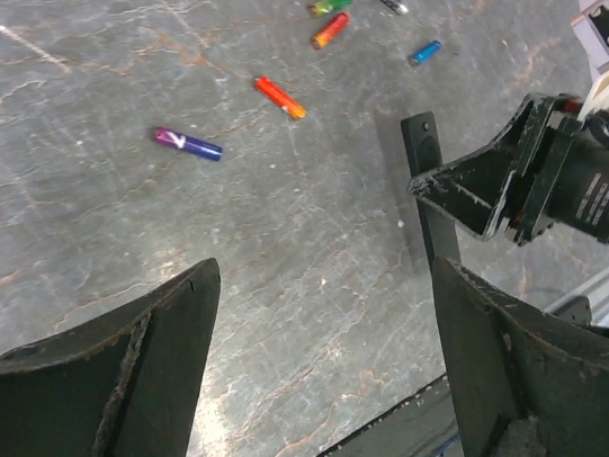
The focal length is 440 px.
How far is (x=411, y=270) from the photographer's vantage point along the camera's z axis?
0.398 meters

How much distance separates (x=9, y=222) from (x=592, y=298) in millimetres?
669

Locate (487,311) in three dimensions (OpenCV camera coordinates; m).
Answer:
(0.041, 0.019, 0.097)

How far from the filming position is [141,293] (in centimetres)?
27.2

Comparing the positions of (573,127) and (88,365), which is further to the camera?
(573,127)

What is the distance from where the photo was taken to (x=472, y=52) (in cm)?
46.8

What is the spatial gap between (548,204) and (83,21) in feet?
0.997

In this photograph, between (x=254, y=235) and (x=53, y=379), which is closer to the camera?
(x=53, y=379)

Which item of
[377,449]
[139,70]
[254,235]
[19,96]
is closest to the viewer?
[19,96]

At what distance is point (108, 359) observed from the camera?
0.263 feet

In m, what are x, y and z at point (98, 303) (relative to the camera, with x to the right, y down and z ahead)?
(-0.117, 0.042, 0.258)

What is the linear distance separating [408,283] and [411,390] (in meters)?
0.095

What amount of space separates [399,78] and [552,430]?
37.9cm

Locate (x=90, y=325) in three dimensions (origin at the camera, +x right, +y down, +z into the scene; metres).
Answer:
(-0.045, 0.020, 0.095)

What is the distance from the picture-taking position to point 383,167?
1.265 ft

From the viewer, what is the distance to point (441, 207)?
1.079 ft

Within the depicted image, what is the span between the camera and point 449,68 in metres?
0.444

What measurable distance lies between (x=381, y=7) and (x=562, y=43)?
357 millimetres

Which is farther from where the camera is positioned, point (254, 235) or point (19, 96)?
point (254, 235)

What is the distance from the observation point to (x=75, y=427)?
7.1cm

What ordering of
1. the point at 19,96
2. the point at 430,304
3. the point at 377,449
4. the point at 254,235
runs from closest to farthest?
the point at 19,96
the point at 254,235
the point at 377,449
the point at 430,304

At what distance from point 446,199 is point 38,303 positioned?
26.7cm

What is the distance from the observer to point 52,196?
248 mm
